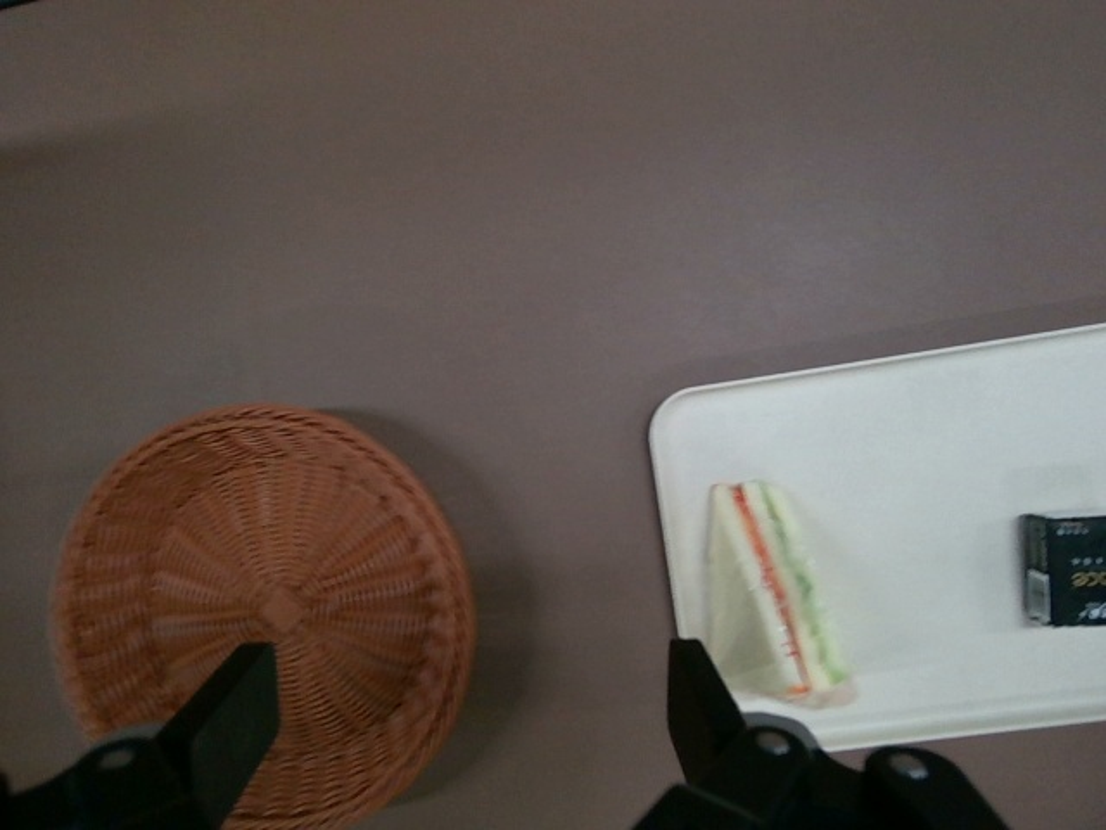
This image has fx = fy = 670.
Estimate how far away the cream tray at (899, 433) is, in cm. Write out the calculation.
Actual span ≈ 26.7 cm
Edge pixels: (874, 359), (926, 738)
Apparent span = √((926 − 874)² + (738 − 359)²) = 383 px
Depth = focal length × actual span / apparent span = 670 × 26.7 / 383 = 46.7 cm
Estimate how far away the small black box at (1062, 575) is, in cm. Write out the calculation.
Actual span ≈ 7.2 cm
Edge pixels: (1062, 517), (1062, 626)
Apparent span = 626 − 517 = 109 px
Depth = focal length × actual span / apparent span = 670 × 7.2 / 109 = 44.3 cm
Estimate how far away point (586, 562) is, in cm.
48.3
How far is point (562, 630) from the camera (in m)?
0.485
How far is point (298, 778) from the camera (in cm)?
46.9
